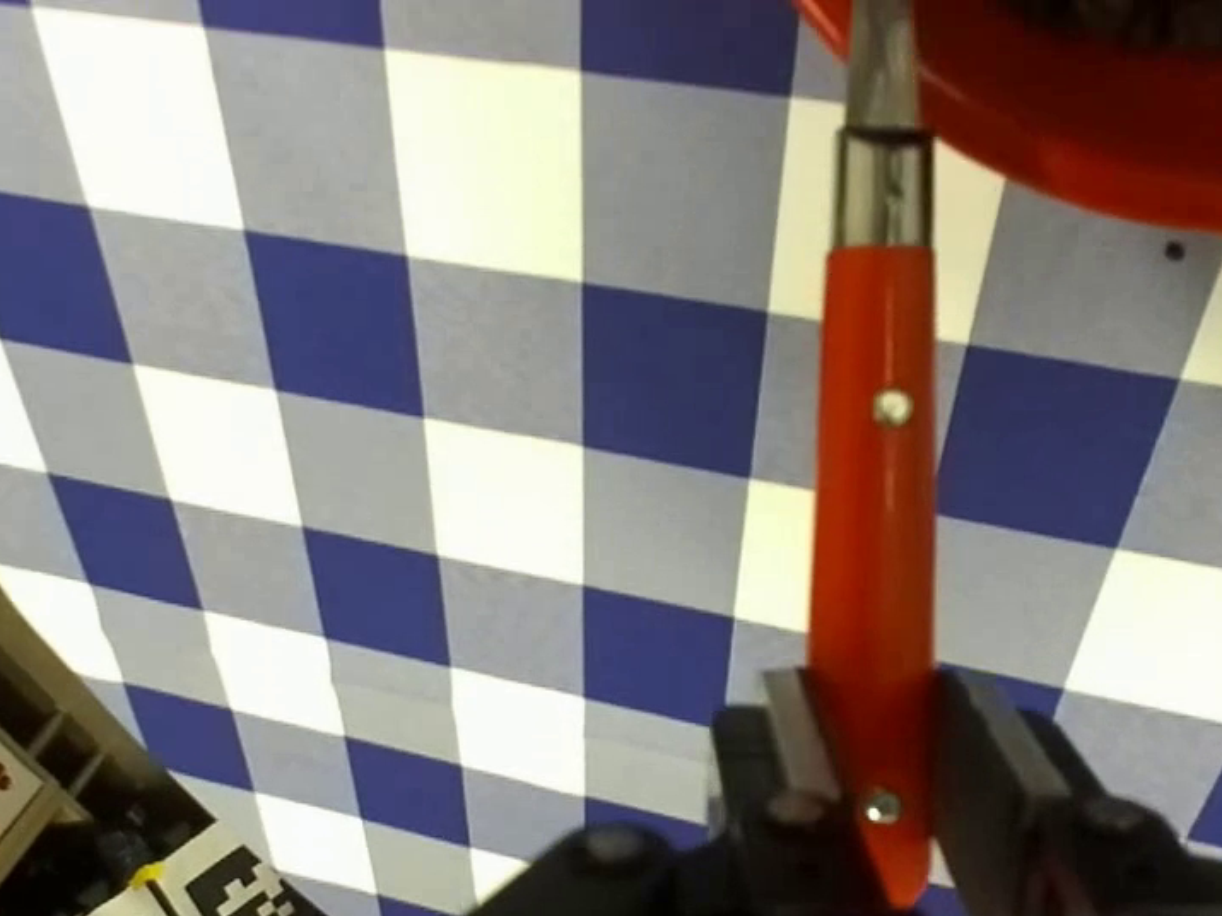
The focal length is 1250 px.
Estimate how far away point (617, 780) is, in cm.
37.9
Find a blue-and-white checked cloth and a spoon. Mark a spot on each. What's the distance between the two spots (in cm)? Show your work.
Blue-and-white checked cloth: at (503, 395), depth ≈ 29.6 cm
Spoon: at (874, 511), depth ≈ 16.0 cm
Gap across the image ≈ 7.3 cm
Depth gap = 29.6 - 16.0 = 13.6 cm
Straight-line distance = sqrt(gap across the image^2 + depth gap^2) = sqrt(7.3^2 + 13.6^2) = 15.4 cm
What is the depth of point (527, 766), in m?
0.387
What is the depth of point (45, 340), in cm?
33.1
